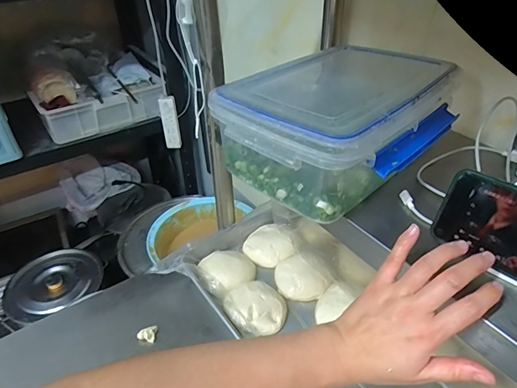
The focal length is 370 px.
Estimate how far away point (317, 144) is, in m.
0.435
